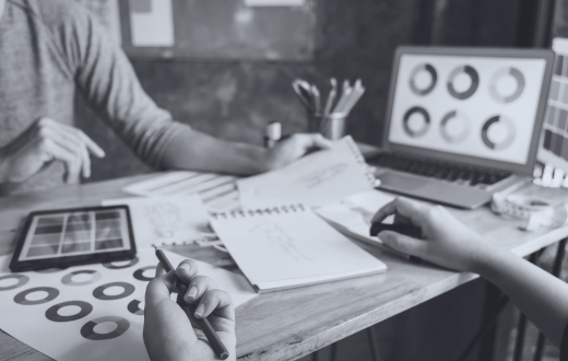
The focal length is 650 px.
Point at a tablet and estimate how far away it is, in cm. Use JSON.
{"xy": [74, 237], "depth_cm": 94.7}
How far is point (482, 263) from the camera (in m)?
0.887
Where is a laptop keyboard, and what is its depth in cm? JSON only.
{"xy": [440, 170], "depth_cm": 126.0}
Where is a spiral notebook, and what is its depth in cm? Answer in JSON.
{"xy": [290, 247], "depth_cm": 92.6}
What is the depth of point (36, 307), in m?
0.799
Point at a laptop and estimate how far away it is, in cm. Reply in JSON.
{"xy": [461, 123], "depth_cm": 132.7}
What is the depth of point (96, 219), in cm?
100.6
